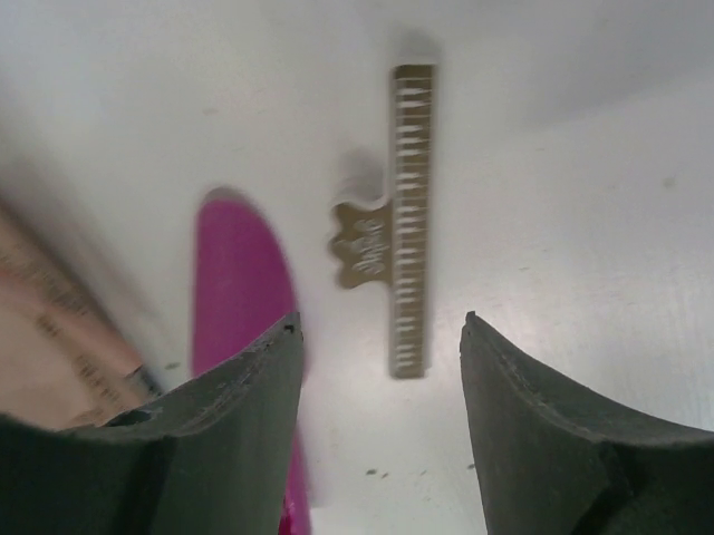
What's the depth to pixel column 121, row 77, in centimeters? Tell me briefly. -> 24 cm or so.
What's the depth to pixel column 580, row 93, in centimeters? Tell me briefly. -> 16 cm or so.
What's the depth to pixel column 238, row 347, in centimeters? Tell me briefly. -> 24 cm or so.
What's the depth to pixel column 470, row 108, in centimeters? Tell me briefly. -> 18 cm or so.
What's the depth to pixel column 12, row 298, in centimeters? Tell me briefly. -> 25 cm or so.
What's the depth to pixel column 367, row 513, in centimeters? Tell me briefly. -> 31 cm or so.
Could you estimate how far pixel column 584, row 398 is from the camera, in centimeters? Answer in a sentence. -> It's about 8 cm away.
